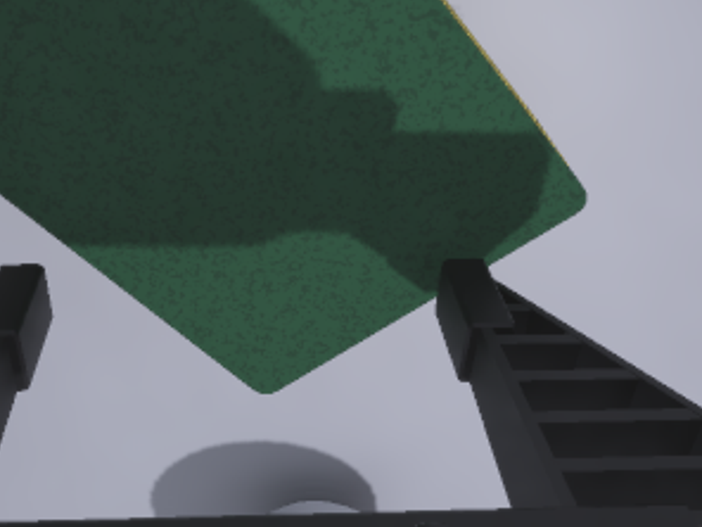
depth reading for the sponge near (160, 5) (centimetres) = 9.1
depth to the spot at pixel (264, 456) (centimetres) = 19.8
the spot at pixel (181, 411)-the spot at pixel (568, 231) closer to camera = spot at pixel (568, 231)
3D distance between the spot at pixel (181, 411) and the sponge near (160, 5) (centimetres) = 11.8
the spot at pixel (323, 475) z distance from camera (centimetres) = 20.6
the spot at pixel (264, 456) → the spot at pixel (568, 231) length (centimetres) = 9.8
depth reading for the spot at pixel (243, 471) (centimetres) = 20.1
